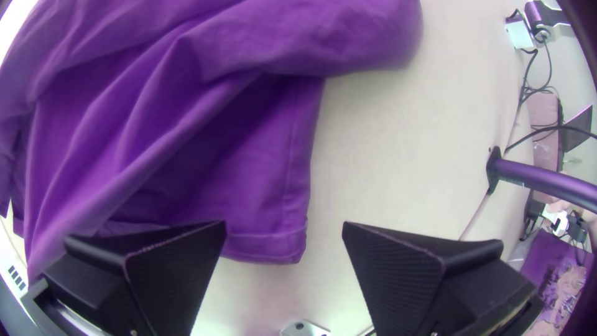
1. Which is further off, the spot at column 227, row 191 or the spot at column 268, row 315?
The spot at column 268, row 315
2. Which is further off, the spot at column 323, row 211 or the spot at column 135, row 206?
The spot at column 323, row 211
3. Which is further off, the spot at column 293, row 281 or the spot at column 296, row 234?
The spot at column 293, row 281
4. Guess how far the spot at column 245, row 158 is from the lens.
Approximately 119mm
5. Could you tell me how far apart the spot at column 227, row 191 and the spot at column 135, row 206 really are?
Approximately 61mm
